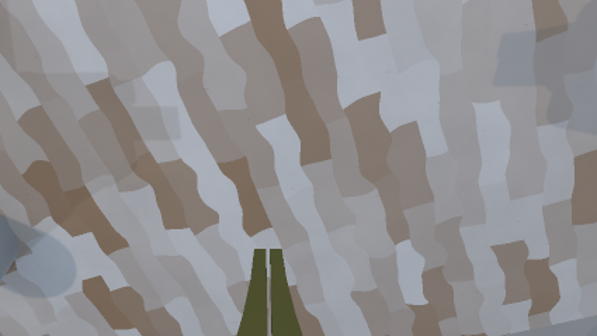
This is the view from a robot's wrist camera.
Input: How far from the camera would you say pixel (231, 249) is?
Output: ~38.7 centimeters
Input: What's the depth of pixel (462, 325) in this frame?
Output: ~43.9 centimeters
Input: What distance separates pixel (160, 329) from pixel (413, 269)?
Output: ~21.4 centimeters
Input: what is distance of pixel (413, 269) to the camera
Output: ~40.4 centimeters
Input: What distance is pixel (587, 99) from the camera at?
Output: ~33.9 centimeters
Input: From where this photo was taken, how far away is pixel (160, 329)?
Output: ~42.8 centimeters
